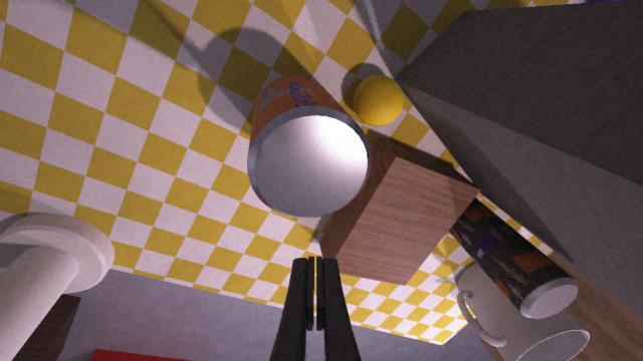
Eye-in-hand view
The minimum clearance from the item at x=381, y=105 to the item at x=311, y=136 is 1.4 cm.
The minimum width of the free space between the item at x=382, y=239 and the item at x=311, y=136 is 5.0 cm.
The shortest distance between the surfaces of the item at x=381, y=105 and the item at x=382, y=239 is 2.3 cm.
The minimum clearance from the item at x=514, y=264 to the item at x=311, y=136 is 18.3 cm.
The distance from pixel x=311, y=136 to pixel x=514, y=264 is 23.3 cm.
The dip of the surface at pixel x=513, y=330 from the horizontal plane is 89 deg.
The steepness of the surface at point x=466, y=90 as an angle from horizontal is 90 deg.
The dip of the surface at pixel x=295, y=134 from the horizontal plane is 0 deg.
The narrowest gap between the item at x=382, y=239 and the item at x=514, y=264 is 2.1 cm.
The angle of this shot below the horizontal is 59 deg.
